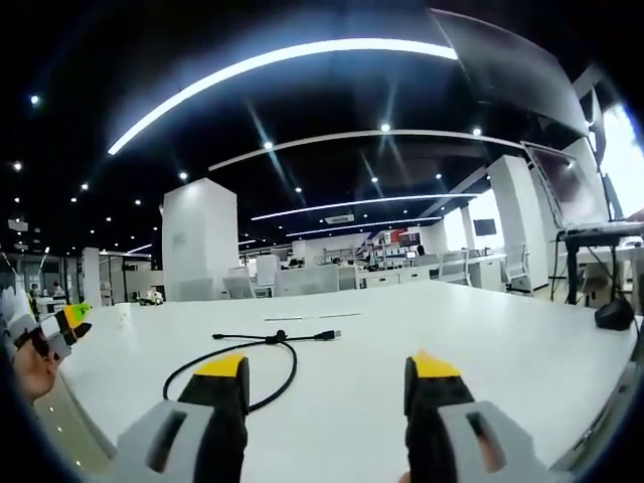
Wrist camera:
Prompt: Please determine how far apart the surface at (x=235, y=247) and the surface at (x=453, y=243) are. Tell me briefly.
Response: It's about 565 centimeters.

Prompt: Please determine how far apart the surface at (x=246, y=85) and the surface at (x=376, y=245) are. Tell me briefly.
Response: It's about 464 centimeters.

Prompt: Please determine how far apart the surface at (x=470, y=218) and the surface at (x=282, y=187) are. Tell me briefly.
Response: It's about 548 centimeters.

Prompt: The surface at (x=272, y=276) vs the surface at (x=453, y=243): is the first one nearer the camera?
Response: yep

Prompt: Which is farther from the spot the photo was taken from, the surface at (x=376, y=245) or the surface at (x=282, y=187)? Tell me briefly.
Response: The surface at (x=376, y=245) is the more distant one.

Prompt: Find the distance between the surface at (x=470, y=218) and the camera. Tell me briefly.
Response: Approximately 531 centimeters.

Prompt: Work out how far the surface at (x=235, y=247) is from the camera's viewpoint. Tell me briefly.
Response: The depth is 363 centimeters.

